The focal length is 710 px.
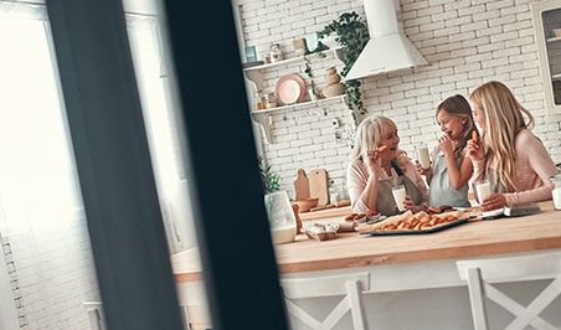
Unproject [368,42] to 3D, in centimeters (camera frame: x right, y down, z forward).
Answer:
(70, -98, 570)

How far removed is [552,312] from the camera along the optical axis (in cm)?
269

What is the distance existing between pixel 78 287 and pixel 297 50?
18.7 ft

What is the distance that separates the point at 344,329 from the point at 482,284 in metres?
1.13

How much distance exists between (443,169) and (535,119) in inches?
89.8

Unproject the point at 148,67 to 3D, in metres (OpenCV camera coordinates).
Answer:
(-0.08, -0.06, 0.43)

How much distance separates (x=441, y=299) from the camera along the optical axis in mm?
2849

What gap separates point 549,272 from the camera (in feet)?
6.32

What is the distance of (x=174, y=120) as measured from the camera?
0.78 feet

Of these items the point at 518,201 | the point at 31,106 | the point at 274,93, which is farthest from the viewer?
the point at 274,93

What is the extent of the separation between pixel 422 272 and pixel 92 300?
208 centimetres

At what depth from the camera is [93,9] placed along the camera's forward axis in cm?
23

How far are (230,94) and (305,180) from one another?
5.73 metres

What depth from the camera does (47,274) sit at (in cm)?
103

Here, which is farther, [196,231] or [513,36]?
[513,36]

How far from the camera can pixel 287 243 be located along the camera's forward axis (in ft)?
8.71

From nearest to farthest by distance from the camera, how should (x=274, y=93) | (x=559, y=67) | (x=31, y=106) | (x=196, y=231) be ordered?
(x=196, y=231), (x=31, y=106), (x=559, y=67), (x=274, y=93)

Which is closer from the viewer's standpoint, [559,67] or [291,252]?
[291,252]

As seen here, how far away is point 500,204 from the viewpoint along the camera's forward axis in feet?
8.49

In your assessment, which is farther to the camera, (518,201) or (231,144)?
(518,201)

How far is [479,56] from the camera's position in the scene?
5537 millimetres

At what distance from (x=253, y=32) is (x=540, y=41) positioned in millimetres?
2370

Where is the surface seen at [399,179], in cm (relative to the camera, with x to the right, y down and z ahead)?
(58, 7, 350)
